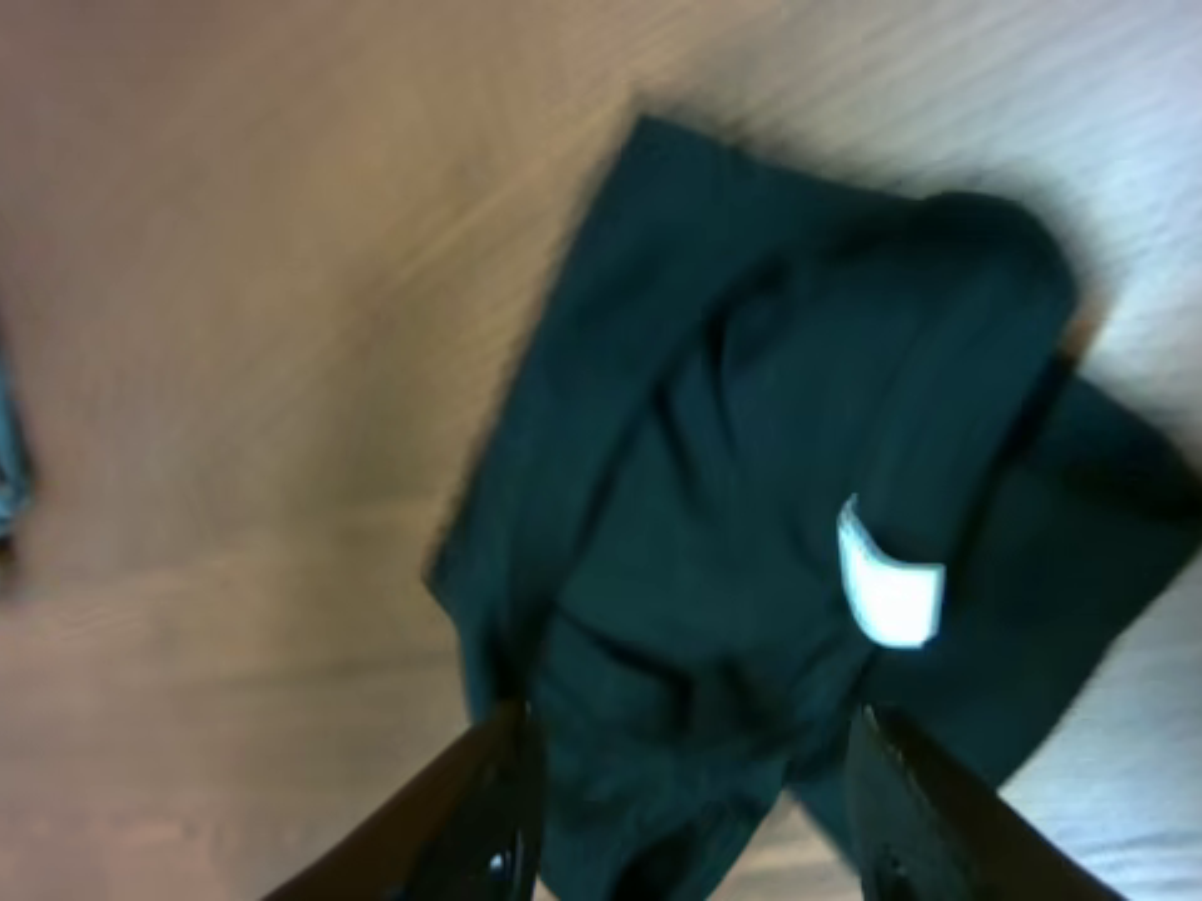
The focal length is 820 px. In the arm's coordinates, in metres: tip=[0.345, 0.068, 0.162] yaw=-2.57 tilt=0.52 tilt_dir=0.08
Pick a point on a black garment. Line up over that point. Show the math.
Black garment: pixel (792, 359)
Spot straight below the gripper: (913, 509)
Gap right in the picture ≈ -0.034 m
Gap up in the picture ≈ 0.035 m
Picture right, in the arm's axes = (cos(yaw), sin(yaw)) = (cos(-2.57), sin(-2.57)) = (-0.841, -0.541)
Picture up, in the arm's axes = (-sin(yaw), cos(yaw)) = (0.541, -0.841)
Move = gap right * picture right + gap up * picture up = -0.034 * (-0.841, -0.541) + 0.035 * (0.541, -0.841) = (0.048, -0.011) m
New position = tip + move = (0.345, 0.068) + (0.048, -0.011) = (0.393, 0.057) m
Length of the move = sqrt(0.048^2 + (-0.011)^2) = 0.049 m
Lined up before the move (within 0.02 m)? 0.049 >= 0.02, so no
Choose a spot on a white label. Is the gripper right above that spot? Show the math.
White label: pixel (892, 589)
Spot straight below the gripper: (913, 509)
Gap right in the picture ≈ -0.004 m
Gap up in the picture ≈ -0.021 m
Picture right, in the arm's axes = (cos(yaw), sin(yaw)) = (cos(-2.57), sin(-2.57)) = (-0.841, -0.541)
Picture up, in the arm's axes = (-sin(yaw), cos(yaw)) = (0.541, -0.841)
Move = gap right * picture right + gap up * picture up = -0.004 * (-0.841, -0.541) + (-0.021) * (0.541, -0.841) = (-0.008, 0.020) m
New position = tip + move = (0.345, 0.068) + (-0.008, 0.020) = (0.337, 0.088) m
Length of the move = sqrt((-0.008)^2 + 0.020^2) = 0.022 m
Lined up (within 0.02 m)? 0.022 >= 0.02, so no
